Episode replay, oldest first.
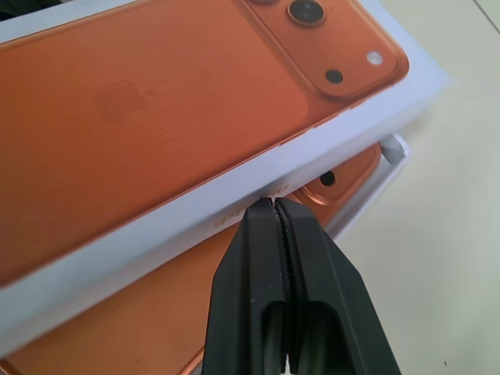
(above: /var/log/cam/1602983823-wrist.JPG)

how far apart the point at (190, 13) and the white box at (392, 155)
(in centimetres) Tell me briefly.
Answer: About 10.2cm apart.
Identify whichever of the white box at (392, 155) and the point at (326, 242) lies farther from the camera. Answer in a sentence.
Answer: I'd go with the white box at (392, 155).
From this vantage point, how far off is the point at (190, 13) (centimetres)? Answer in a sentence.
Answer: Its depth is about 11.9cm.
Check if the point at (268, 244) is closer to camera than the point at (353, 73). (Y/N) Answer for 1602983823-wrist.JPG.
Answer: Y
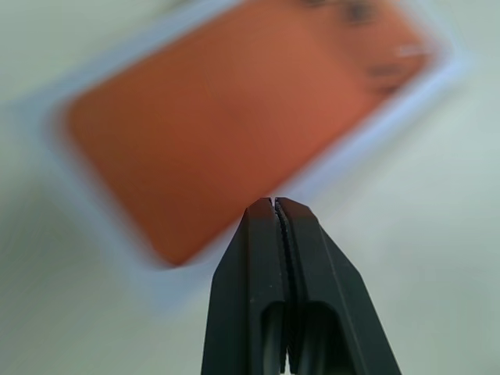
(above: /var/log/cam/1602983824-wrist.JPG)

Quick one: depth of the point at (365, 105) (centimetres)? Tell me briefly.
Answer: Depth: 12.7cm.
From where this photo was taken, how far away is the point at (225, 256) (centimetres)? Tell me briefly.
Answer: 7.0cm from the camera.
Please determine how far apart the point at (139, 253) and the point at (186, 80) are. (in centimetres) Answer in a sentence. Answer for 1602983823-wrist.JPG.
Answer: I'd say 6.0cm.
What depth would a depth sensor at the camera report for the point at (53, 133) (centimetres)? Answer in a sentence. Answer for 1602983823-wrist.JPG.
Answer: I'd estimate 9.3cm.
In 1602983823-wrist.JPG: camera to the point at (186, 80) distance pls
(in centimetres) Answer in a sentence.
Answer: The point at (186, 80) sits about 10.5cm away.
